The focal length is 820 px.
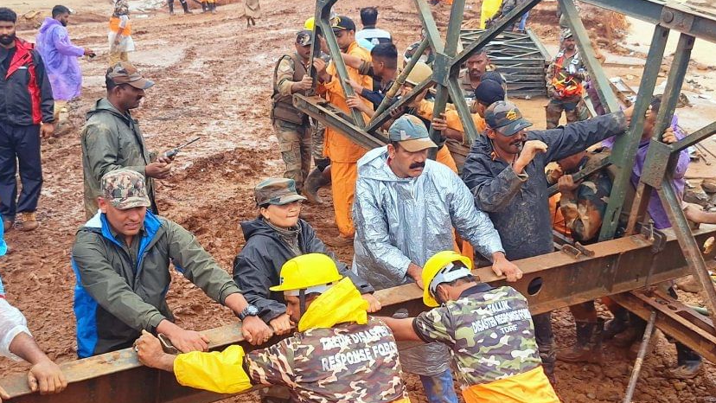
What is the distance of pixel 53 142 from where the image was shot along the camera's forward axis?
1006 cm

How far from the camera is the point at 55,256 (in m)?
7.21

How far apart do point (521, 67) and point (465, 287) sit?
9369 millimetres

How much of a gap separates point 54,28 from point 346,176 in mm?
4888

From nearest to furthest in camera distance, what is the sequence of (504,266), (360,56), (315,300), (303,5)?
(315,300)
(504,266)
(360,56)
(303,5)

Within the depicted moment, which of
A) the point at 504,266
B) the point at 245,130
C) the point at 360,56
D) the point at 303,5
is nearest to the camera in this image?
the point at 504,266

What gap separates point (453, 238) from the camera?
483 cm

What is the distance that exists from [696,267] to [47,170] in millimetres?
7040

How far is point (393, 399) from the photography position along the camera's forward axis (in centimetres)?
340

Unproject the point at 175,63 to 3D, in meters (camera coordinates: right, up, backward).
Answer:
(-3.18, 2.43, -14.61)

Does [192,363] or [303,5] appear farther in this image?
[303,5]

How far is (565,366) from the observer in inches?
229

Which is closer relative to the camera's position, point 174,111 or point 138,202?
point 138,202

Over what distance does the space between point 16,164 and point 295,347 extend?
19.0 ft

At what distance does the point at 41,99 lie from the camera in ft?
24.1

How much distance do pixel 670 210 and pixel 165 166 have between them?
3113 millimetres

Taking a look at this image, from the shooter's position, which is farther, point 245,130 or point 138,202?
point 245,130

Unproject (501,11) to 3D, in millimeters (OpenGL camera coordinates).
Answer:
(2839, 3745, -15901)

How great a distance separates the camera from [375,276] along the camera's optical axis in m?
4.98

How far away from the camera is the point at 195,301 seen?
21.5 ft

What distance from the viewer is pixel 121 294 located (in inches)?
151

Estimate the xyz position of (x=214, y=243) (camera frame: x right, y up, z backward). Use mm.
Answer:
(-1288, -377, -7555)

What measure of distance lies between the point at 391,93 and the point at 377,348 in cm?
346
